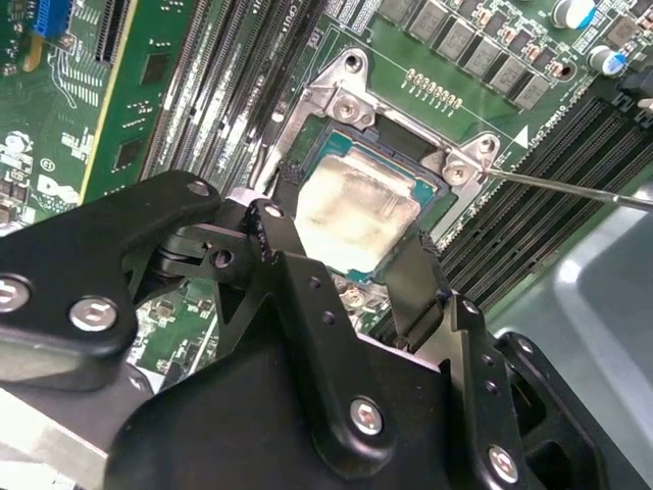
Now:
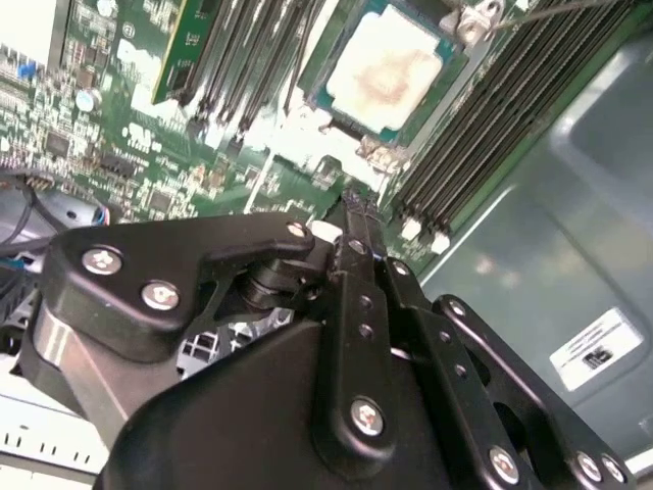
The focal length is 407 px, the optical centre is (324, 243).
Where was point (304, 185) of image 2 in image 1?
hidden
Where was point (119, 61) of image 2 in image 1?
[40, 194]
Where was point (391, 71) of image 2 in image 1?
[358, 215]
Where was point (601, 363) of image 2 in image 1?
out of view
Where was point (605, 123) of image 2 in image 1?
[623, 283]
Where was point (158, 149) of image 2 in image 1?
hidden
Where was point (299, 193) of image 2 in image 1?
hidden
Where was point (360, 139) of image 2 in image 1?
hidden
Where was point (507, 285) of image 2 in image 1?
hidden
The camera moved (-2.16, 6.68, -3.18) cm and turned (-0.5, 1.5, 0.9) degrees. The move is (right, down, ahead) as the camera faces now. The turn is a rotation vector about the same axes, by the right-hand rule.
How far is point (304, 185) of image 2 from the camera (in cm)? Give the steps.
In image 1: hidden, so can't triangulate
Depth ≈ 22.7 cm
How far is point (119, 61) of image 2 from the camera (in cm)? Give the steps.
In image 1: (40, 194)
Lens distortion: small
Without the rotation = (40, 194) rotated by (0.5, -1.5, -0.9) degrees = (23, 194)
Disparity in y = 194 − 61 = 133 px
Pixels from centre = 194 − 243 = -49 px
Depth = (focal length × move down − pixels from centre × move ahead) ÷ disparity = (407 × 6.68 − (-49) × (-3.18)) ÷ 133 = (2718.76 − 155.82) ÷ 133 = 2562.94 ÷ 133 = 19.3 cm
